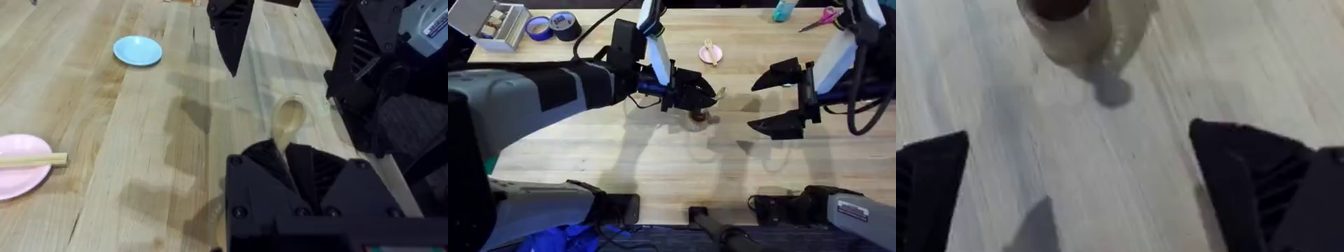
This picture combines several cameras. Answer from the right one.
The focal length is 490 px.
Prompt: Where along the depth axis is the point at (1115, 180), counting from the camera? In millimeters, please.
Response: approximately 332 millimeters

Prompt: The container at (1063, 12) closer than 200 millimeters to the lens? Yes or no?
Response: no

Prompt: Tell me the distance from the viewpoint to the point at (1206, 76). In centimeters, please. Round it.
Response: approximately 34 centimeters

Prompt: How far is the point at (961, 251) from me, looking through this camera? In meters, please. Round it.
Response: approximately 0.33 meters

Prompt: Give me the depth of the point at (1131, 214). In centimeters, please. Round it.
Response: approximately 33 centimeters

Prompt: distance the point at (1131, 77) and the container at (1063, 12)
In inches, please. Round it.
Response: approximately 3 inches

